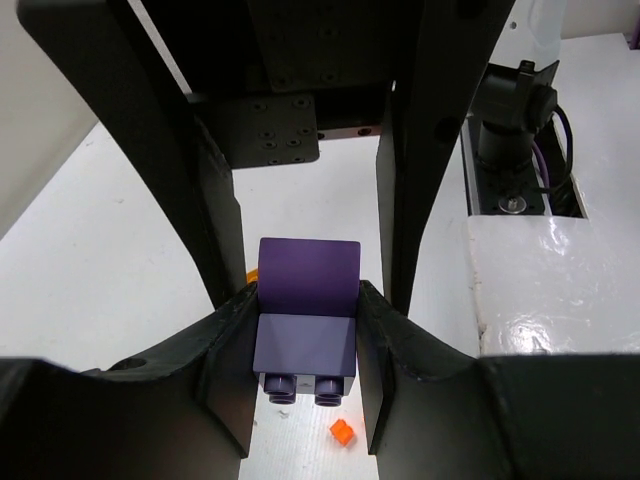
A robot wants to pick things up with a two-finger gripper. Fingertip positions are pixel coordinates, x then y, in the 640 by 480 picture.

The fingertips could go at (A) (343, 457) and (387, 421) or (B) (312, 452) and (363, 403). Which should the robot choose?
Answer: B

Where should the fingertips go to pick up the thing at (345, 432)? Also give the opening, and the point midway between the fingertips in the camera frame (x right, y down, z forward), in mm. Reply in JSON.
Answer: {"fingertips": [[327, 448], [359, 418]], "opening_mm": 38, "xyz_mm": [18, 166, 345]}

